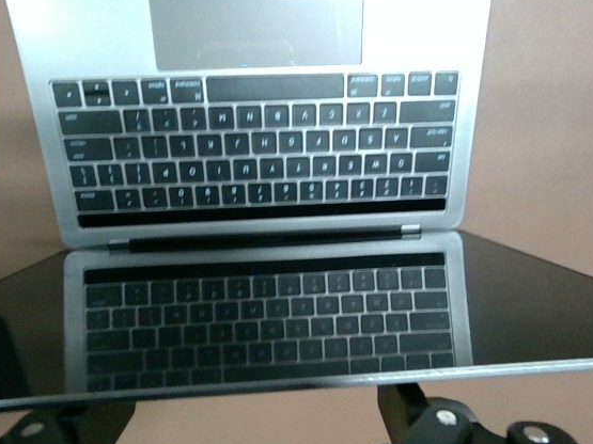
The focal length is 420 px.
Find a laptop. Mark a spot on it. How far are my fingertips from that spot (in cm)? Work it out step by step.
Where the fingertips would meet: pixel (258, 360), depth ~ 16.4 cm
Laptop: pixel (224, 90), depth ~ 27.5 cm
Forward = object depth - fingertip depth = 27.5 - 16.4 = 11.1 cm
Right of the fingertips ~ -2.9 cm
Down from the fingertips ~ -13.8 cm
Total distance = sqrt(forward**2 + right**2 + down**2) = sqrt(11.1**2 + (-2.9)**2 + (-13.8)**2) = 17.9 cm
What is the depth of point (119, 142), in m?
0.28
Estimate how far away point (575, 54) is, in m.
0.29
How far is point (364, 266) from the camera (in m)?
0.25
